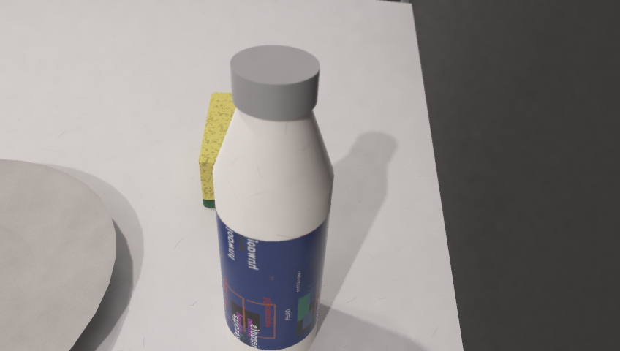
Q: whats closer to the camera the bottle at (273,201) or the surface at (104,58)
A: The bottle at (273,201).
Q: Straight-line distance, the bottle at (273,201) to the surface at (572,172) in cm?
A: 10.0 cm.
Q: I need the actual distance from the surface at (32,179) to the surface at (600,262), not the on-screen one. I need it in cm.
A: 31.6 cm.
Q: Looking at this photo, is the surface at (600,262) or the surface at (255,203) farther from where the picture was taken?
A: The surface at (255,203).
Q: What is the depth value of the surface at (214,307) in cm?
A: 25.7 cm.
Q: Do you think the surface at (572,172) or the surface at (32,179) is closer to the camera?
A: The surface at (572,172).
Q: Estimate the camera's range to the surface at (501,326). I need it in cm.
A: 19.8 cm.
